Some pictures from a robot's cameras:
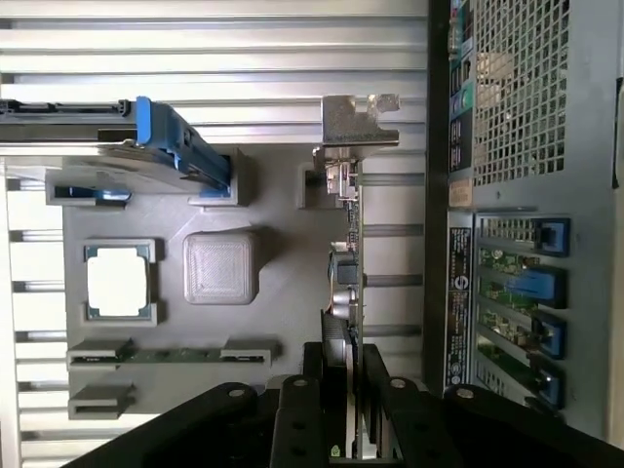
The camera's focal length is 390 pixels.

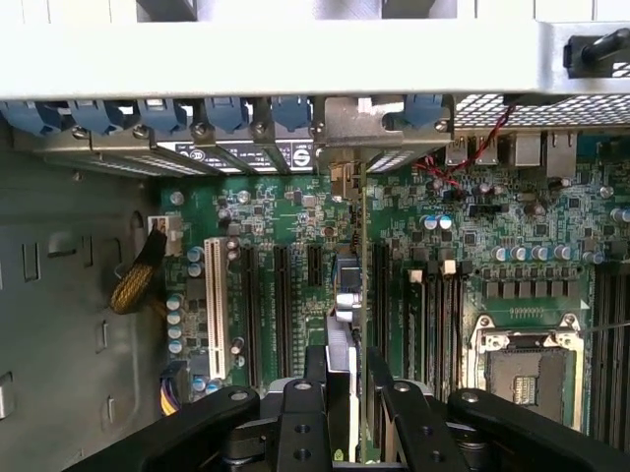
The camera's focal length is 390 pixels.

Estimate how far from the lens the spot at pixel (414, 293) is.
about 24.3 cm
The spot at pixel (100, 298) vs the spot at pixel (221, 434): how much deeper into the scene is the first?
about 9.3 cm
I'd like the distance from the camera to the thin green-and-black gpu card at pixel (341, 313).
about 14.5 cm
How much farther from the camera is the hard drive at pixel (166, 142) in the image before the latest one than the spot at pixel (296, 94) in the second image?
4.6 cm
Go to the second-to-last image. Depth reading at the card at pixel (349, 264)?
about 14.5 cm
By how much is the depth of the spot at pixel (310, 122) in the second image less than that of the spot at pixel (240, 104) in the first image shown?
17.1 cm
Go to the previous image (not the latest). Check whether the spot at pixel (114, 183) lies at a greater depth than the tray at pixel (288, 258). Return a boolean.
false
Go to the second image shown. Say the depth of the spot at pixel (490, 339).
about 24.3 cm
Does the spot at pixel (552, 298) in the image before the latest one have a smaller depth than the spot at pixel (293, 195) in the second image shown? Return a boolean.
true
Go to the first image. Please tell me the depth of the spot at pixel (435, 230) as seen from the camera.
about 28.0 cm
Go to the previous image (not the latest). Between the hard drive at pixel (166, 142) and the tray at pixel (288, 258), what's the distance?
about 16.6 cm
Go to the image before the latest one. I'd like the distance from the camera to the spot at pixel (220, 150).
about 24.8 cm
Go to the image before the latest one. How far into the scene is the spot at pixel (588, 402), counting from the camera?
about 13.7 cm
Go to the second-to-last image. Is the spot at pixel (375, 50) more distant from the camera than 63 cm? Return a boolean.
false
